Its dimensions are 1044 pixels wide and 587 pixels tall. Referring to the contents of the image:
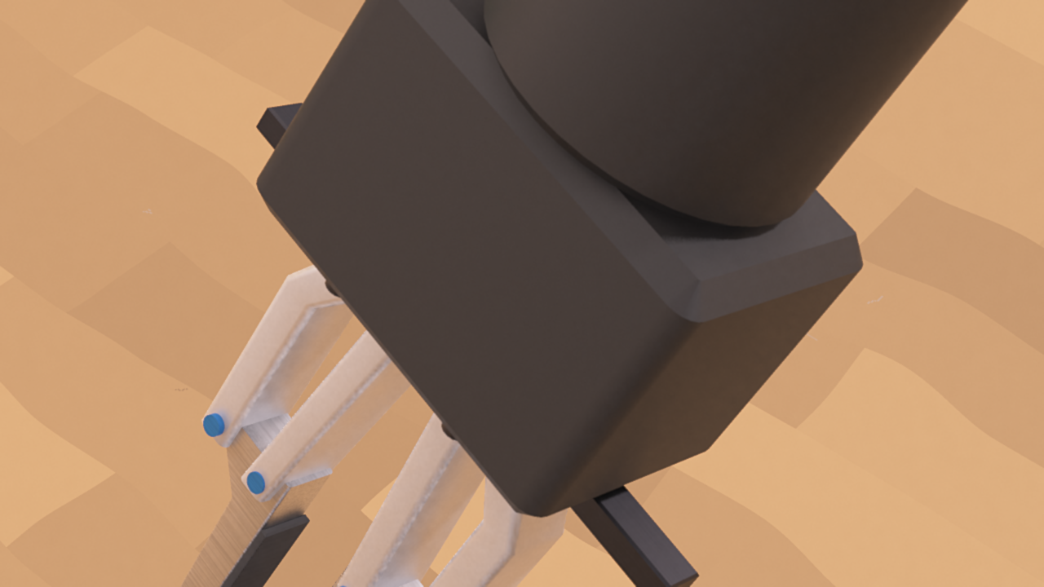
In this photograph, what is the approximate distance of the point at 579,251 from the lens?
34.6cm

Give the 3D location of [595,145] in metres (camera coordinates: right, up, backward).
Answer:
(0.011, 0.023, -0.339)

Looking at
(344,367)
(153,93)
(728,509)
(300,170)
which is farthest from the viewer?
(153,93)

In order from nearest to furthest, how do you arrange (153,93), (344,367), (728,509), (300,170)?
(300,170)
(344,367)
(728,509)
(153,93)

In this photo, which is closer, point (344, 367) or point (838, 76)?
point (838, 76)

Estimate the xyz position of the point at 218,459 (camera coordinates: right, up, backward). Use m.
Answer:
(-0.112, -0.061, -0.817)

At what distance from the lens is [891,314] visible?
0.869 m

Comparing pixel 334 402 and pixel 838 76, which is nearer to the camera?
pixel 838 76

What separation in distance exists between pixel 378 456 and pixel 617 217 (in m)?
0.486

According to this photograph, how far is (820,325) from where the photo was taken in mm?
864

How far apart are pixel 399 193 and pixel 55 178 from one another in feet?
1.879

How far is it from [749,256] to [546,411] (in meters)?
0.041

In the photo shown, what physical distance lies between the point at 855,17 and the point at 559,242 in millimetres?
59

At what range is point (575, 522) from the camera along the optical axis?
80.1 centimetres

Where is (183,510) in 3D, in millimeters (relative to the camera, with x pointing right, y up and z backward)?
(-123, -79, -802)

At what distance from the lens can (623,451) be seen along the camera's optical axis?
1.199 feet

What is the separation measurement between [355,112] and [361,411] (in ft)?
0.233

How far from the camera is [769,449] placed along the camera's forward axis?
0.824 m

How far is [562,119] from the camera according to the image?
340 mm

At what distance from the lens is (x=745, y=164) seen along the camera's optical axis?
33.9 centimetres

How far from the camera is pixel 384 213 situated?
37.0 centimetres

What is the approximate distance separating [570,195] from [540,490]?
0.164ft

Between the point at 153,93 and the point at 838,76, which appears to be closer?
the point at 838,76
